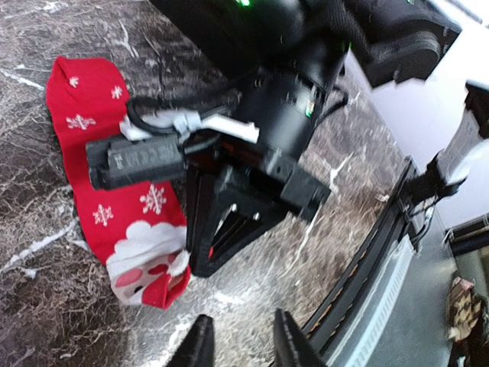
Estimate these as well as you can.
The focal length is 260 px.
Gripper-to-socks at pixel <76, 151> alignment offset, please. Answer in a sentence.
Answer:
Centering the claw on the socks at pixel <76, 151> means moving it 0.128 m to the left and 0.036 m up.
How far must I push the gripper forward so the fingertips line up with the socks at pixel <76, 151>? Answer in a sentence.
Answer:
Along where the gripper points, the separation between its tips and the socks at pixel <76, 151> is 0.111 m.
